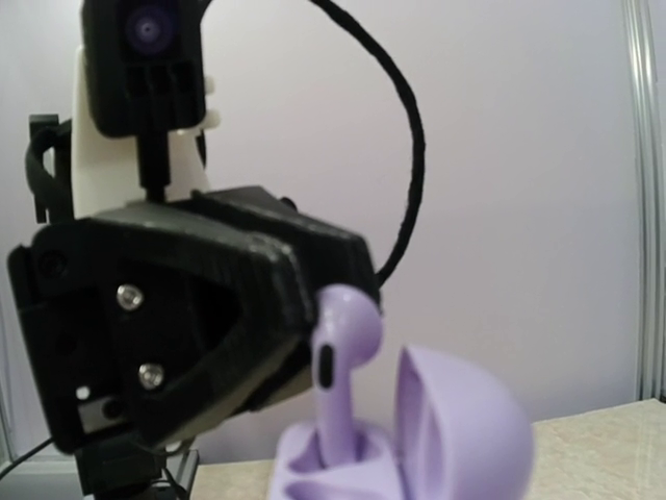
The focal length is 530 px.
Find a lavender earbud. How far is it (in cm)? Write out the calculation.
Pixel: (348, 332)
Edges: (328, 467), (354, 289)
Size in the image = sqrt((354 - 328)**2 + (467 - 289)**2) = 180 px
Physical size ~ 3.2 cm
Distance from the camera = focal length * physical size / size in the image = 530 * 3.2 / 180 = 9.4 cm
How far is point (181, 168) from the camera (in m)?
0.18
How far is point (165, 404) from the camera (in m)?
0.12
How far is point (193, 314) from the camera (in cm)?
13.6
